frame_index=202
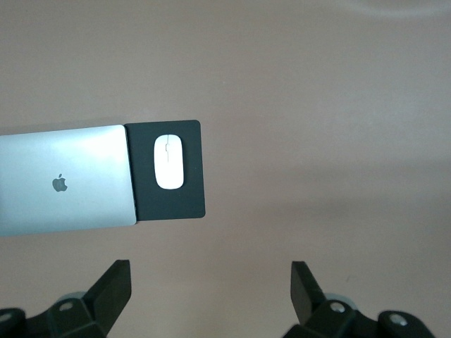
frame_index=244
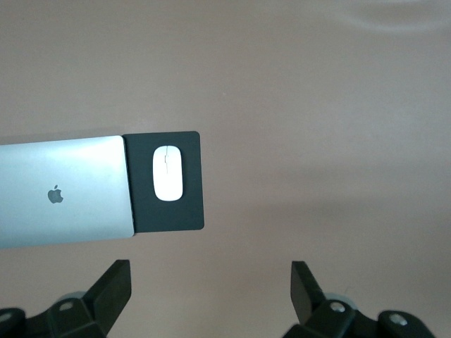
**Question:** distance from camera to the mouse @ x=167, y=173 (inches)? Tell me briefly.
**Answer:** Roughly 22.1in.

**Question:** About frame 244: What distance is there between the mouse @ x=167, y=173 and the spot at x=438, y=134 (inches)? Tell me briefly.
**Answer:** Approximately 23.1in.

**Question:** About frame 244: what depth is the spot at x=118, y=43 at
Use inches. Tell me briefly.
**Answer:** 21.5in, roughly.

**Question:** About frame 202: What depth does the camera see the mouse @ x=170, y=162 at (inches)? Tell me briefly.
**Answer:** That's 22.4in.

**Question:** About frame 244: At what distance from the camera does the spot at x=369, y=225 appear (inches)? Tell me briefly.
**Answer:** Looks like 23.6in.

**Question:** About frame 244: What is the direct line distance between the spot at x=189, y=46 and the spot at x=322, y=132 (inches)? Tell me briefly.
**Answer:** The distance is about 12.9in.

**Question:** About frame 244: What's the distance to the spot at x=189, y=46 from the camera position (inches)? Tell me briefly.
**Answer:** I'd estimate 21.7in.

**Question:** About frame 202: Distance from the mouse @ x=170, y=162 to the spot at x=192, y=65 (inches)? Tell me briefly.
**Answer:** About 8.0in.

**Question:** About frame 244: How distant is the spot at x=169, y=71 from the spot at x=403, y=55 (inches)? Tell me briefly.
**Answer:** About 19.3in apart.

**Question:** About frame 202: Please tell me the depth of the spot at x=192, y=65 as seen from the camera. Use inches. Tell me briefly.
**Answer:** About 22.0in.

